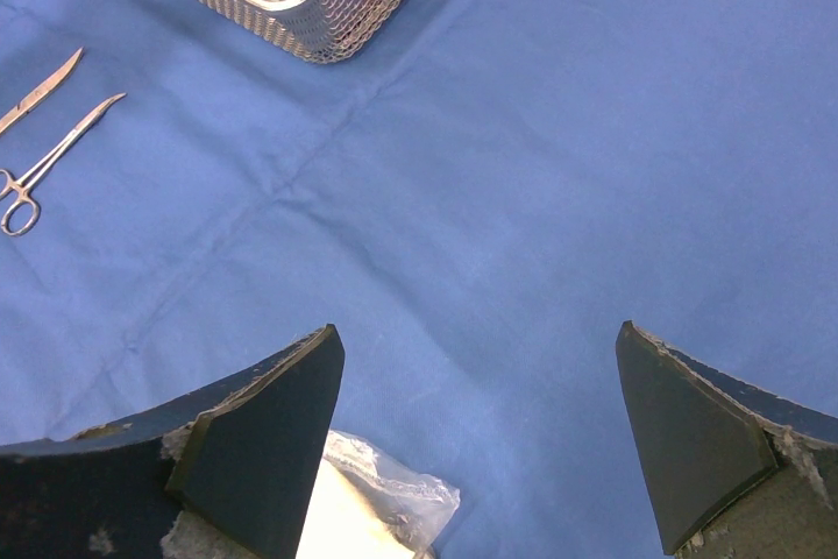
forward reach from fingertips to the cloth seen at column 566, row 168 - 6.3 inches.
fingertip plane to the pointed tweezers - 11.0 inches.
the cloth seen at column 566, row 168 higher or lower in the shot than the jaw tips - Higher.
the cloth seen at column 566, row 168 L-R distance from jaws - 2.0 inches right.
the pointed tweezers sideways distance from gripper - 12.7 inches left.
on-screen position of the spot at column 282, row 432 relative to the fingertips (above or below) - Below.
